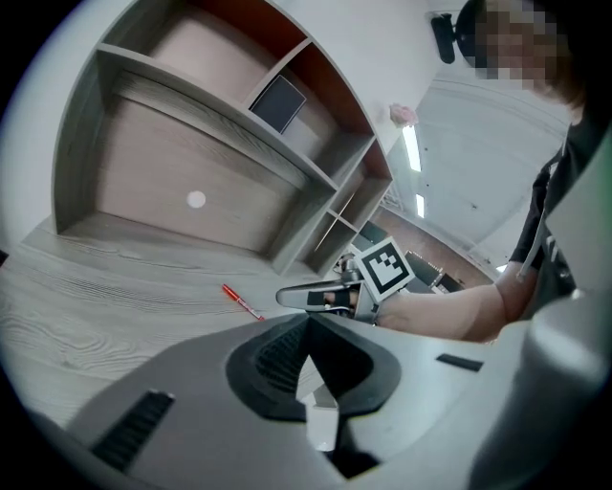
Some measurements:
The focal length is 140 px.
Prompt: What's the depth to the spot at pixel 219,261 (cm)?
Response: Close to 37.1 centimetres.

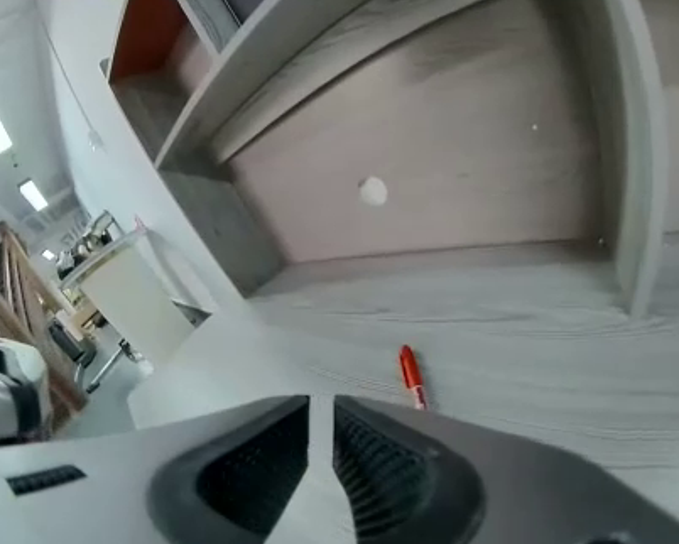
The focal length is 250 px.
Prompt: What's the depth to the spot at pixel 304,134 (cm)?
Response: Close to 36.5 centimetres.

